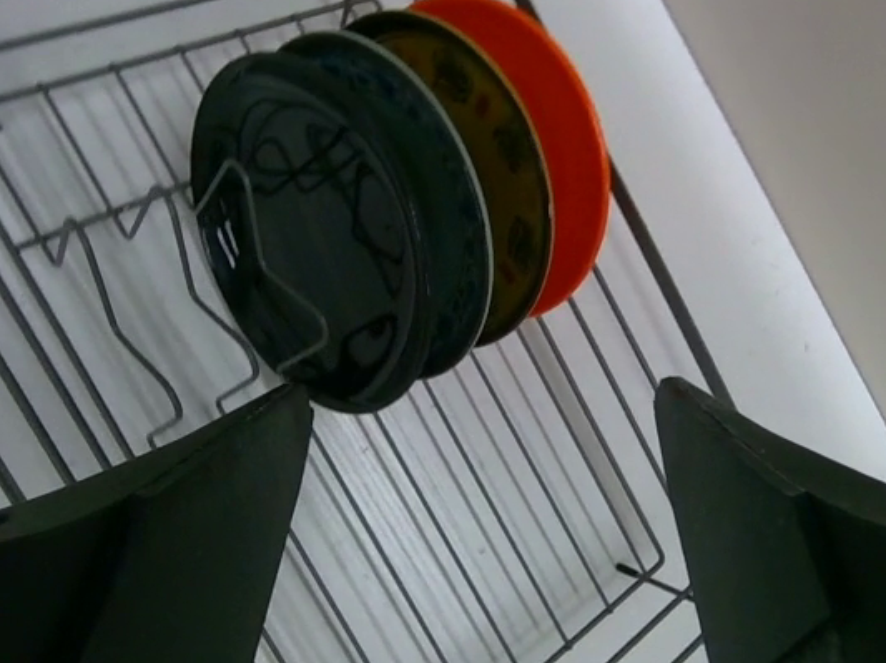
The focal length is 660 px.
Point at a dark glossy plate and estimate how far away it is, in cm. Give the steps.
Pixel: (311, 240)
Edge pixels: (260, 54), (364, 411)
Size in pixels = √((364 − 260)² + (411 − 54)²) = 372 px
Actual size ≈ 14.5 cm
Distance = focal length × actual size ÷ size in pixels = 660 × 14.5 ÷ 372 = 25.7 cm
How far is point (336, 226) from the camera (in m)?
0.250
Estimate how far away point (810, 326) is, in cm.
49.0
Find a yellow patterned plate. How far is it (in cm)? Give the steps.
Pixel: (477, 98)
Edge pixels: (414, 14), (533, 305)
Size in pixels = √((533 − 414)² + (305 − 14)²) = 314 px
Actual size ≈ 12.3 cm
Distance = focal length × actual size ÷ size in pixels = 660 × 12.3 ÷ 314 = 25.9 cm
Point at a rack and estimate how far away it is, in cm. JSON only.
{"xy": [481, 527], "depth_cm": 36.3}
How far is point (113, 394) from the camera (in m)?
0.299
